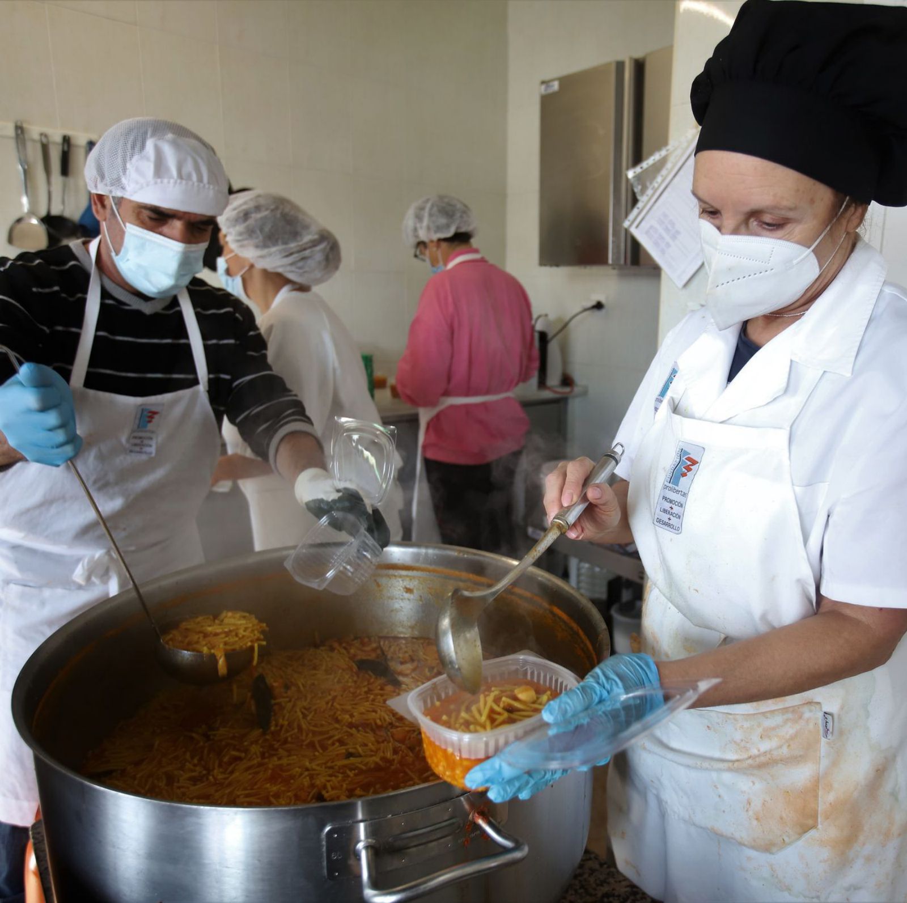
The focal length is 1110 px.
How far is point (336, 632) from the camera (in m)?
1.668
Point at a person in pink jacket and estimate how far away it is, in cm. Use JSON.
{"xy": [467, 374], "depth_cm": 282.3}
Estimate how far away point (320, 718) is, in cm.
144.0
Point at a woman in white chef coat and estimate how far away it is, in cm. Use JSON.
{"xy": [295, 346], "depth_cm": 215.2}
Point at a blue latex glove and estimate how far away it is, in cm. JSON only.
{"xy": [563, 712], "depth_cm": 99.8}
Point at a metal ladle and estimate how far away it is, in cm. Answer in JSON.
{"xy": [474, 602], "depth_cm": 122.4}
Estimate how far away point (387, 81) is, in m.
3.393
